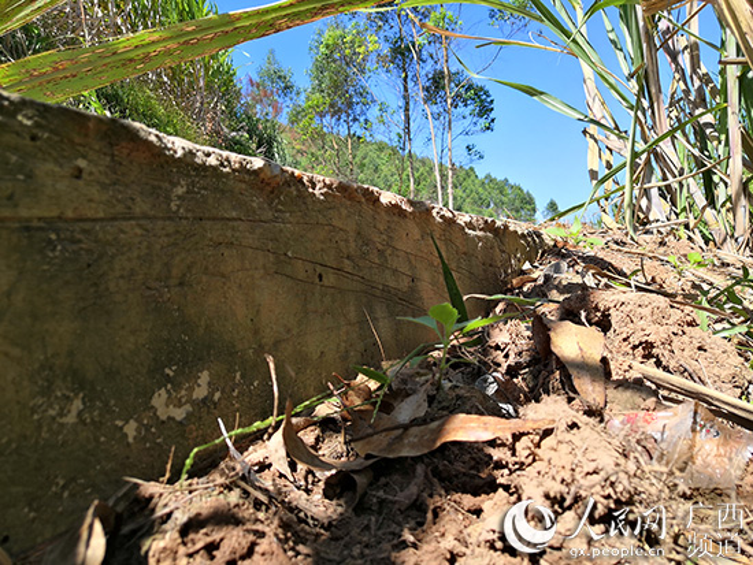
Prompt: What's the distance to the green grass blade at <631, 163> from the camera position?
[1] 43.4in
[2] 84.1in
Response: [2] 84.1in

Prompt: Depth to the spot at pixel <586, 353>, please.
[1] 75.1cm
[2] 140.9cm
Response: [2] 140.9cm

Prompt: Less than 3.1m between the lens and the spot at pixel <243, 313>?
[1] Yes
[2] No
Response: [1] Yes

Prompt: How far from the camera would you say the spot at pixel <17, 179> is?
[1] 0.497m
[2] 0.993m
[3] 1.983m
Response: [2] 0.993m

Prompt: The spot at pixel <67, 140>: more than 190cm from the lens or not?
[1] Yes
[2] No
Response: [2] No

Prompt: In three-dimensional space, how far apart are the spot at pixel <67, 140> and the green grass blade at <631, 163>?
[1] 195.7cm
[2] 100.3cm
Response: [1] 195.7cm

